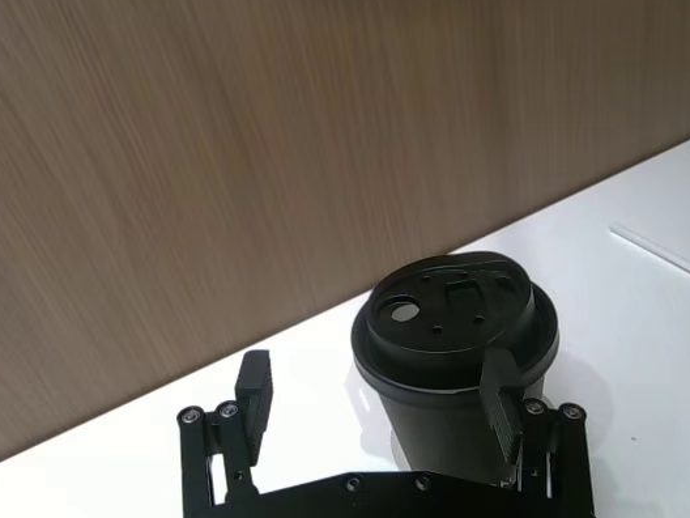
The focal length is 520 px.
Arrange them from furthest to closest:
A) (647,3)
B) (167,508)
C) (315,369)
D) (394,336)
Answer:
(647,3)
(315,369)
(167,508)
(394,336)

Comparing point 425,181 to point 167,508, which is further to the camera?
point 425,181

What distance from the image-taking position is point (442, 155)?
1.370 feet

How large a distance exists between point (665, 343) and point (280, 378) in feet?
0.826

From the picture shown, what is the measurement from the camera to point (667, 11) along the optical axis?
0.459 m

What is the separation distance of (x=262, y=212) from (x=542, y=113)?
0.262 m

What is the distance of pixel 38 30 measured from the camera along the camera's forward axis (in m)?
0.274

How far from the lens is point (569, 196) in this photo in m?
0.498

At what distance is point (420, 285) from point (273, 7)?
20.7 centimetres

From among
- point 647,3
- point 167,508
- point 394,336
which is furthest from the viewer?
point 647,3

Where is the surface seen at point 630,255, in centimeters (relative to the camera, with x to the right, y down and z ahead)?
(22.2, -0.3, 39.1)

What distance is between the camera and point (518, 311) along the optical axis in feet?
0.636

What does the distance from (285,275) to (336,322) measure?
55 millimetres

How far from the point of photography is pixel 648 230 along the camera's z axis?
0.416m

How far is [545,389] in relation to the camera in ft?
0.974

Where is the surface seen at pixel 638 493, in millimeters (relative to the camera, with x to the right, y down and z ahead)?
(136, 109, 233)

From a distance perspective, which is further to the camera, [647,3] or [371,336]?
[647,3]

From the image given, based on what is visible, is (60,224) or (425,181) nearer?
(60,224)

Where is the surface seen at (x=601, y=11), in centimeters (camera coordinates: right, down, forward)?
(21.8, -21.0, 42.8)

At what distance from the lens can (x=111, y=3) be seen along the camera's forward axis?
28.3 cm

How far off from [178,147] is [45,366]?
173mm

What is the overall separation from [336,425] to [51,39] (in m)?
0.271

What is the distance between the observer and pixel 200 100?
323 millimetres
